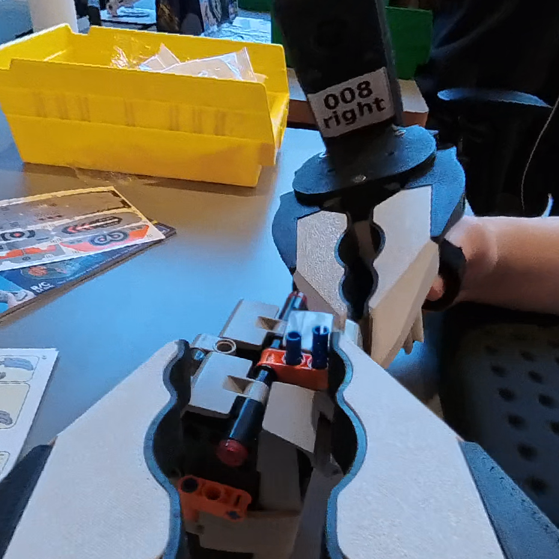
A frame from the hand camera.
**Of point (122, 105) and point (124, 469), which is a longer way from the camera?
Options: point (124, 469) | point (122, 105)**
point (122, 105)

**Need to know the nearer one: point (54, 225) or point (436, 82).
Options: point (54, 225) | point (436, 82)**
point (54, 225)

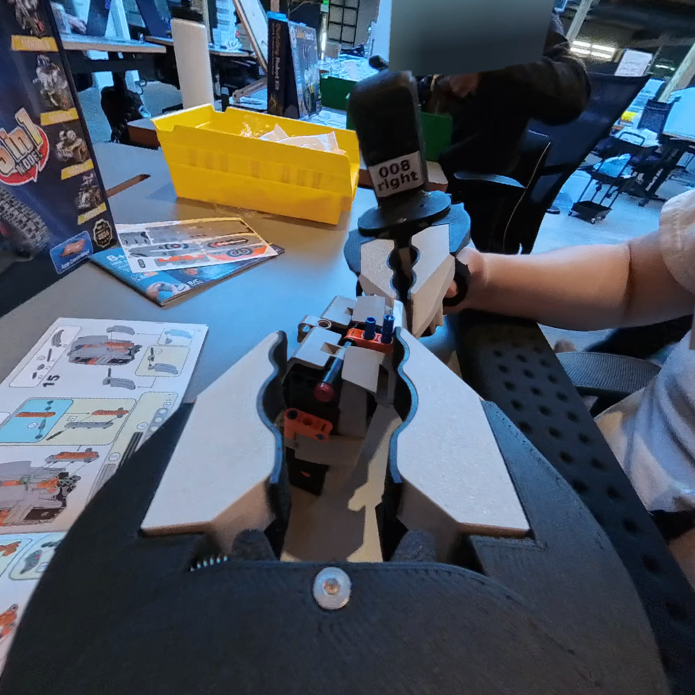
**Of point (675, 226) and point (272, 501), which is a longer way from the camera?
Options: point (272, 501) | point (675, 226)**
point (675, 226)

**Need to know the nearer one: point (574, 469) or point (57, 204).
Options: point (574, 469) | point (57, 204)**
point (574, 469)

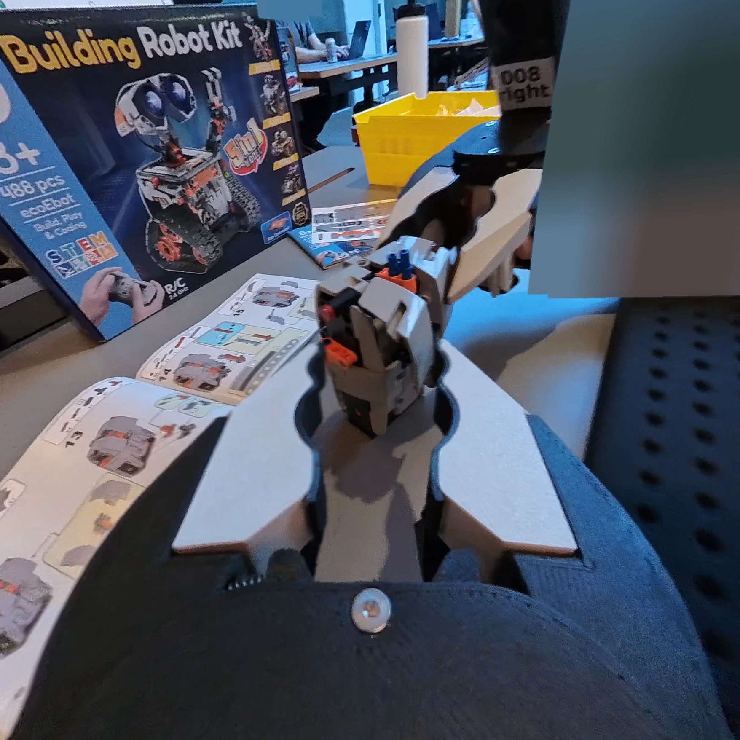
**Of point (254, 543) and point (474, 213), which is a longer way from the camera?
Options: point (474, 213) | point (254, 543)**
point (474, 213)

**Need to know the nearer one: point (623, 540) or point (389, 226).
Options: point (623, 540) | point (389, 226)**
point (623, 540)

